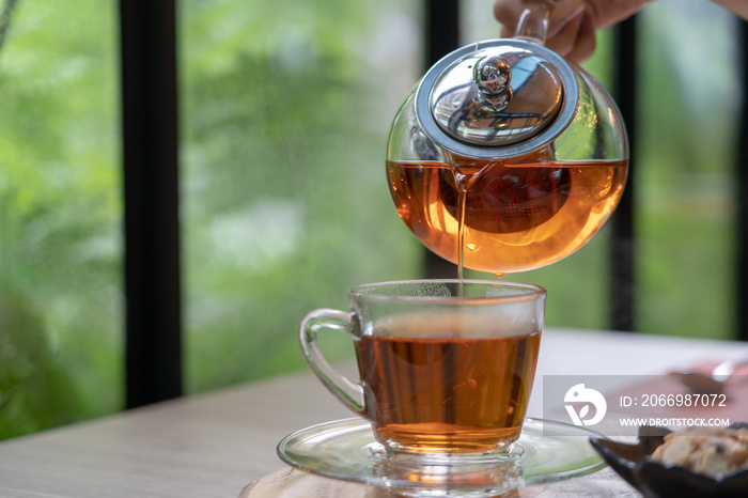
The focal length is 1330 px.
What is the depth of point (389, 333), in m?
0.565
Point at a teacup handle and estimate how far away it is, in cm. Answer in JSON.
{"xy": [323, 366], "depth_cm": 58.8}
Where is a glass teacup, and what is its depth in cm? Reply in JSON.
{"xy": [436, 361], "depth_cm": 56.0}
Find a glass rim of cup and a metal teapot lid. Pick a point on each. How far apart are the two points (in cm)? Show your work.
Glass rim of cup: pixel (451, 298), depth: about 54.8 cm
Metal teapot lid: pixel (497, 98), depth: about 59.7 cm
Gap in the image plane: about 9.1 cm
Depth gap = 59.7 - 54.8 = 4.9 cm
Distance = sqrt(gap in the image plane^2 + depth gap^2) = sqrt(9.1^2 + 4.9^2) = 10.3 cm
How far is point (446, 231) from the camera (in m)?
0.639
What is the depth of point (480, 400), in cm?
56.6
